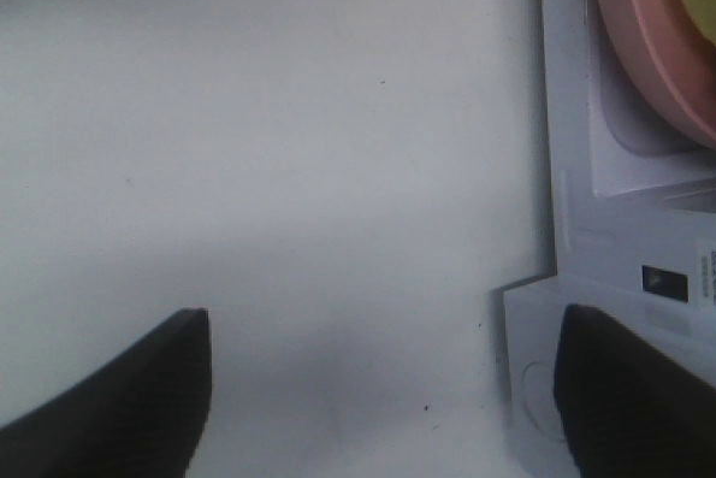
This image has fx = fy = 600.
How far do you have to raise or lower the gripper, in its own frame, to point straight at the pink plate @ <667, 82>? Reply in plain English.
Estimate: 28 mm up.

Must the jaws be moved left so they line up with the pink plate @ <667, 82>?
No

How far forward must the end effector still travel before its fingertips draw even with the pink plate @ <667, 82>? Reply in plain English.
139 mm forward.

